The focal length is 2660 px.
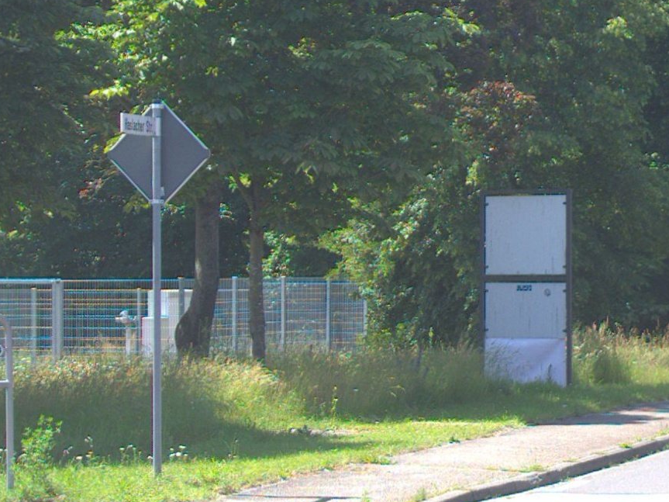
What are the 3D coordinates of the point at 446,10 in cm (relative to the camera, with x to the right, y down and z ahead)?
(141, -302, 3360)

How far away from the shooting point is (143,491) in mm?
18993

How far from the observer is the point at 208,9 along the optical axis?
28521 millimetres

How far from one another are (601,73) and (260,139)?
1950cm

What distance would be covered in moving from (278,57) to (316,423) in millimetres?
4472

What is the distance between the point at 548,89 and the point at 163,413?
962 inches

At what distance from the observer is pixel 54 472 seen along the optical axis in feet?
61.7

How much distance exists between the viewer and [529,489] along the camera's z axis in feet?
67.3

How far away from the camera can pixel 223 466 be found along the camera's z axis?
21.1 m

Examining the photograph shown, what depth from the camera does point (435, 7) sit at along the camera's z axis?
3352cm

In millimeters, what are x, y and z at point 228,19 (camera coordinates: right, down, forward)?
(-1172, -2545, 29450)

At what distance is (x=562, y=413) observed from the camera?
93.7 ft

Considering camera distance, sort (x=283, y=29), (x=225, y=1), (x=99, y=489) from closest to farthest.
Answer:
(x=99, y=489) → (x=225, y=1) → (x=283, y=29)

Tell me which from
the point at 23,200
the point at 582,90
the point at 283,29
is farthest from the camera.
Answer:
the point at 582,90

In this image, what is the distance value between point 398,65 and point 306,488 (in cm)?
979

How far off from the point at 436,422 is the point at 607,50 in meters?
23.5

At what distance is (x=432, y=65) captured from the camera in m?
29.4

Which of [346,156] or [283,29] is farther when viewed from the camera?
[283,29]

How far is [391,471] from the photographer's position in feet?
69.5

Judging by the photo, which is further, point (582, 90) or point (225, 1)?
point (582, 90)

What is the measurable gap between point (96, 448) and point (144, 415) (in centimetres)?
81

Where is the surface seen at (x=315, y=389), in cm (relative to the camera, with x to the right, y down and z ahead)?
(-20, 144, 2779)
